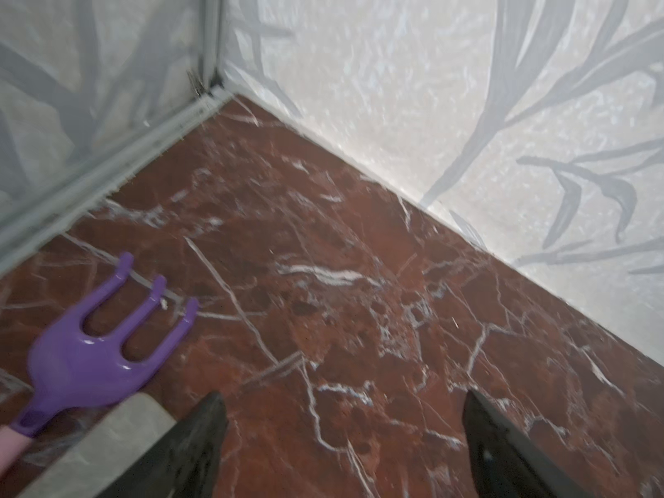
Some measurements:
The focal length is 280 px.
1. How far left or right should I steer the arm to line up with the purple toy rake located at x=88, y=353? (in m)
left by 0.173
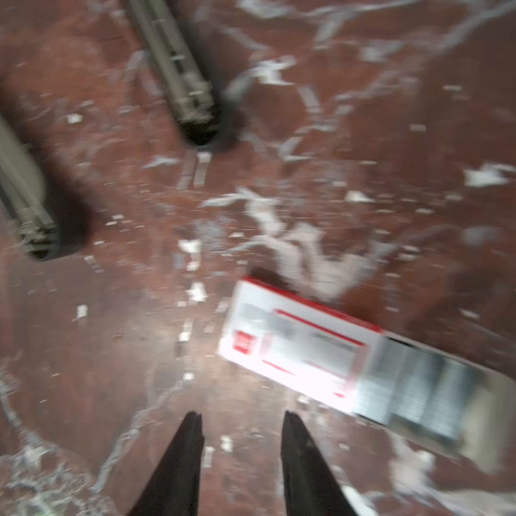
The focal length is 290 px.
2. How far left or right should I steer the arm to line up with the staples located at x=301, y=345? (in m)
right by 0.032
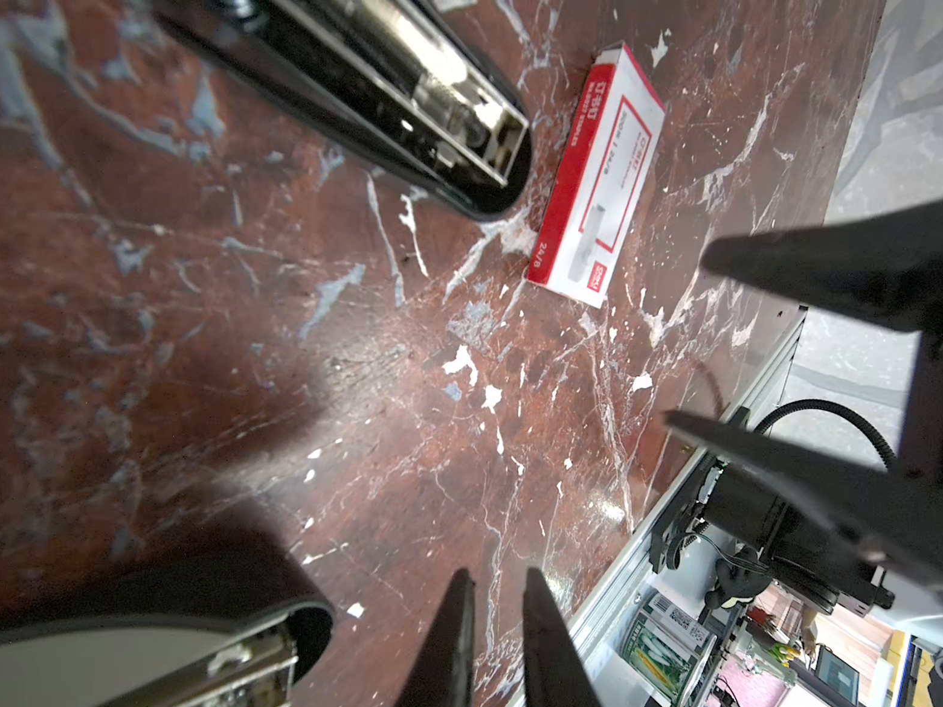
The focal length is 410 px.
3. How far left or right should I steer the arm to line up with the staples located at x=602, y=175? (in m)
right by 0.038
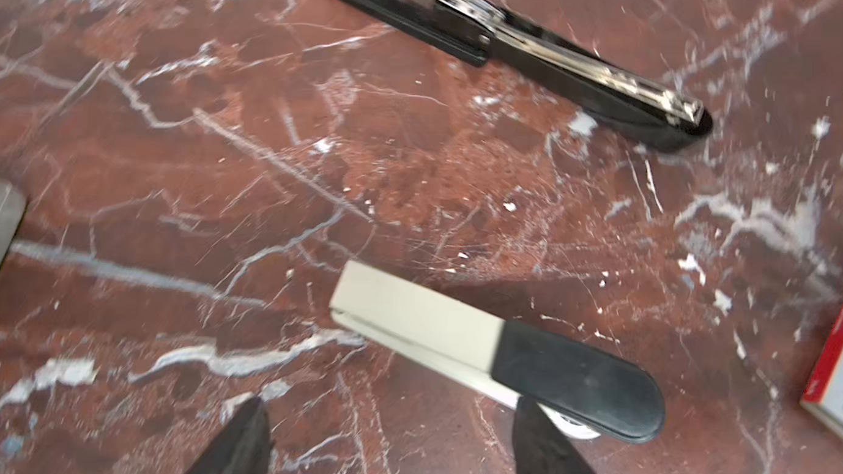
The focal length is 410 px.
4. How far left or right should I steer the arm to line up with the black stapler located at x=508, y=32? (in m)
right by 0.083
